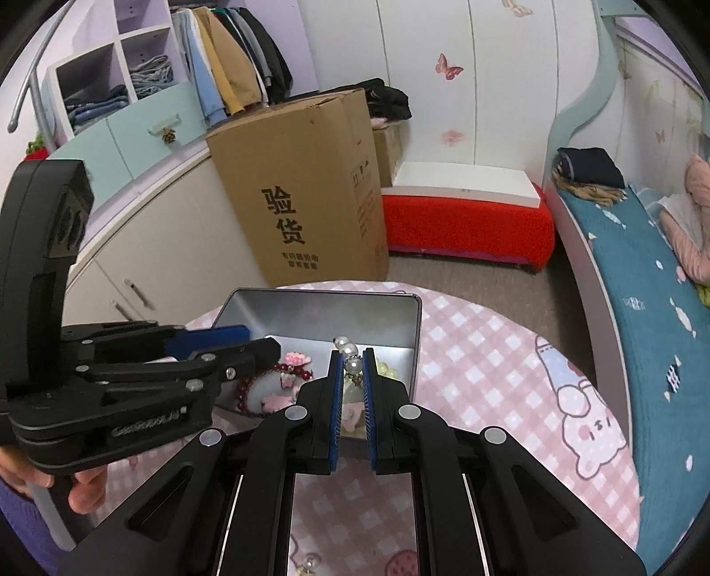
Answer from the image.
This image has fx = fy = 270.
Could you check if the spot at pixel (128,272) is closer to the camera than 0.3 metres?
No

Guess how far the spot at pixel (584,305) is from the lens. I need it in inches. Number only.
25.8

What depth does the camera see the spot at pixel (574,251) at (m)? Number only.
0.754

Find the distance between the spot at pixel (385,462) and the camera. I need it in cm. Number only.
6.5

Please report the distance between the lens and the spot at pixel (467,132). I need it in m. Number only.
1.049

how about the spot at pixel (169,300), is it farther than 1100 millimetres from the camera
No

